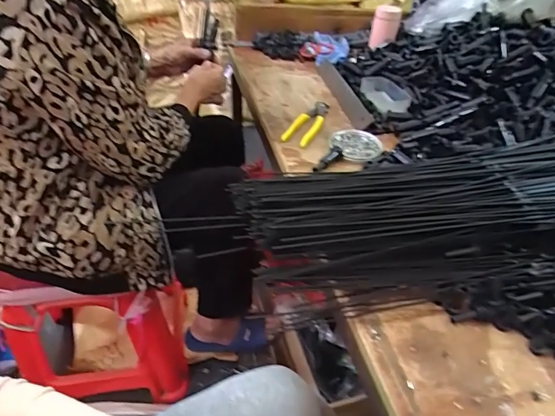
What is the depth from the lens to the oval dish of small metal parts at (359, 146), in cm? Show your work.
Edge pixels: (330, 139), (383, 151)
True size across the line of sight ≈ 9.7 cm
Size in pixels = √((383 − 330)² + (151 − 139)²) = 54 px
Focal length ≈ 400 px
Depth = focal length × true size ÷ size in pixels = 400 × 9.7 ÷ 54 = 71.9 cm
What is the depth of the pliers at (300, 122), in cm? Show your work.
Edge pixels: (318, 101), (285, 142)
True size across the line of sight ≈ 10.0 cm
Size in pixels = √((318 − 285)² + (142 − 101)²) = 53 px
Depth = focal length × true size ÷ size in pixels = 400 × 10.0 ÷ 53 = 75.5 cm
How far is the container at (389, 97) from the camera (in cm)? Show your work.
Edge pixels: (361, 80), (407, 111)
True size across the line of sight ≈ 11.9 cm
Size in pixels = √((407 − 361)² + (111 − 80)²) = 55 px
Depth = focal length × true size ÷ size in pixels = 400 × 11.9 ÷ 55 = 86.5 cm
